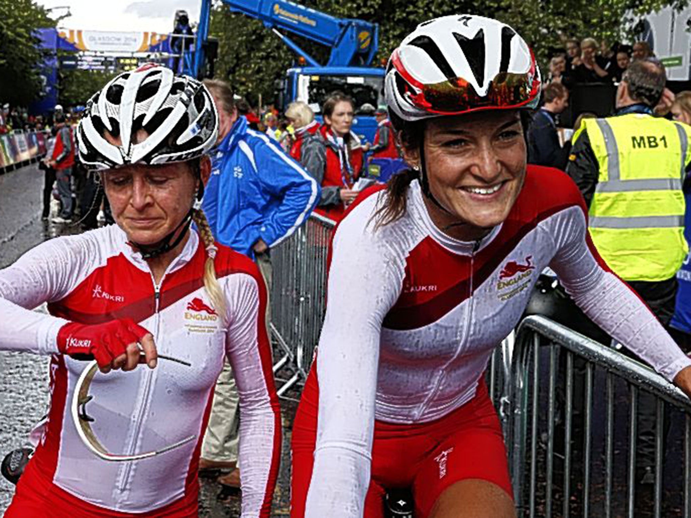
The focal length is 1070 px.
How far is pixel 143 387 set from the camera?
2900 millimetres

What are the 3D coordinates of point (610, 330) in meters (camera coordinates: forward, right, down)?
(3.21, 0.79, 0.21)

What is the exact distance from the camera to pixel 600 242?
641 centimetres

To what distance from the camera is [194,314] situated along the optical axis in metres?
2.98

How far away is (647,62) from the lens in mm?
6551

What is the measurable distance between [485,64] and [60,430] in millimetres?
1485

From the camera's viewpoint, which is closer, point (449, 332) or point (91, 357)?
point (91, 357)

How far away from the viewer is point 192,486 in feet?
9.90

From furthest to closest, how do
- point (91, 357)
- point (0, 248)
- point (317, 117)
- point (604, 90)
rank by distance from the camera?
point (317, 117) → point (0, 248) → point (604, 90) → point (91, 357)

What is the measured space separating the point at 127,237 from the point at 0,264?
1160 centimetres

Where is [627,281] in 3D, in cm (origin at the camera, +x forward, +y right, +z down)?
(649, 171, 14)

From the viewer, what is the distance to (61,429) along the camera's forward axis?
290 cm

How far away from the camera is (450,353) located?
114 inches

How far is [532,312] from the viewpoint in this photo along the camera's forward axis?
6.94m

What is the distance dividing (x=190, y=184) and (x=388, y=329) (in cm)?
76

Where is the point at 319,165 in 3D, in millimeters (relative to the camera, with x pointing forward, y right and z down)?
(8969, -219, -780)

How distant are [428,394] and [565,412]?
123 centimetres

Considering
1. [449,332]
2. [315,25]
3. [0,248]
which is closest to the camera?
[449,332]

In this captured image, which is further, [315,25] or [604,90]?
[315,25]

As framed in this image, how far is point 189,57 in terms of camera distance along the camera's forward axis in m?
30.2

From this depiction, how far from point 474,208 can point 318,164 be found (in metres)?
6.42

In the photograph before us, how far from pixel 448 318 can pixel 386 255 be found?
312 millimetres

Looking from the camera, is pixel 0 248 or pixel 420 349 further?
pixel 0 248
